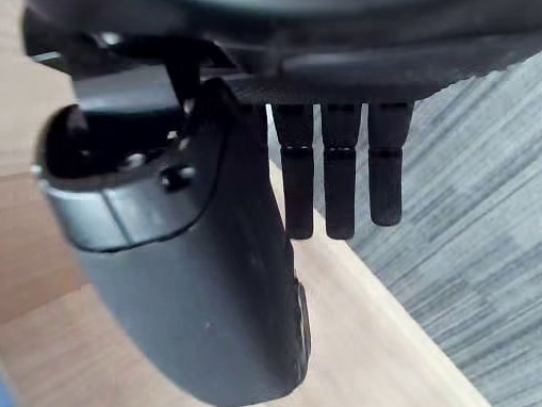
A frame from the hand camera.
Given pixel 470,197 and pixel 400,281, return the one farther from the camera. Pixel 400,281
Between pixel 400,281 and pixel 452,71, how far is it? 0.530m
Tell me the distance between the camera and pixel 452,131. 0.434m
Of pixel 465,323 and pixel 452,71, which sits deeper in the scene? Pixel 465,323
how far apart pixel 452,131 and pixel 426,72 0.443m
Is pixel 253,369 more distant from the camera than 0.05m? True or false? True
